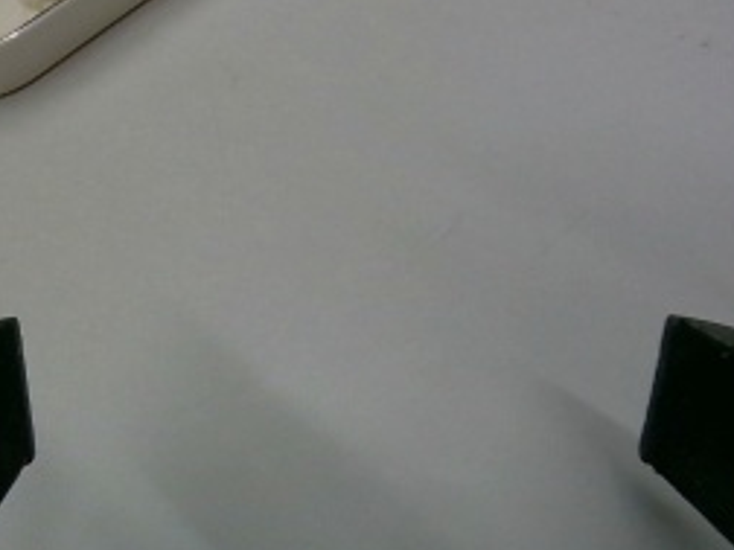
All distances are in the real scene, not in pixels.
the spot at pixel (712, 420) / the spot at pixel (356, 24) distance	0.140 m.
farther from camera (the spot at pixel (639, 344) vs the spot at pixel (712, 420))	The spot at pixel (639, 344).
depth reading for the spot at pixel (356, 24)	0.182 m.
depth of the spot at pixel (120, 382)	0.120 m.
